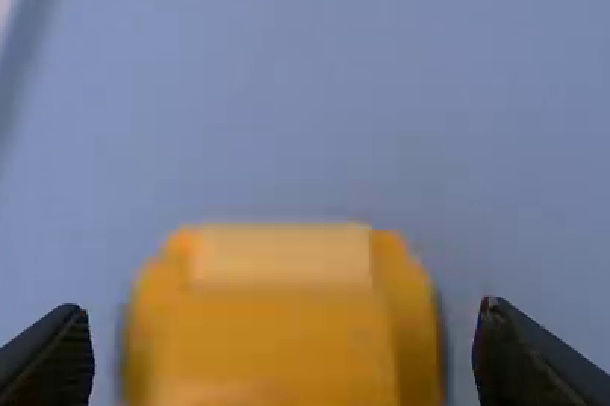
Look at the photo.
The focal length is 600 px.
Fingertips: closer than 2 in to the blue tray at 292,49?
no

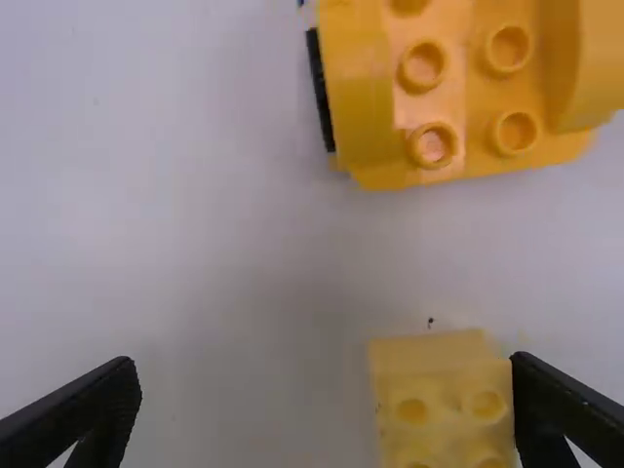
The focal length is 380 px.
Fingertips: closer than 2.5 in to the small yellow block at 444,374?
yes

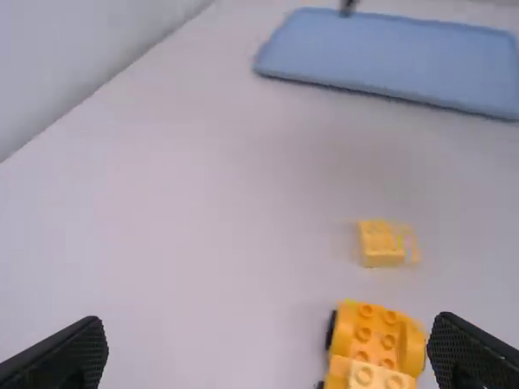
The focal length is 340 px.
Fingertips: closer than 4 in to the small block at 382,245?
no

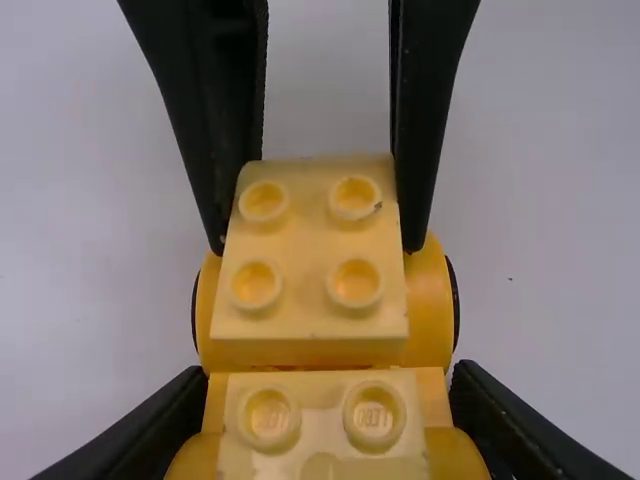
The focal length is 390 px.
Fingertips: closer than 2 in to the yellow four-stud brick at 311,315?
yes

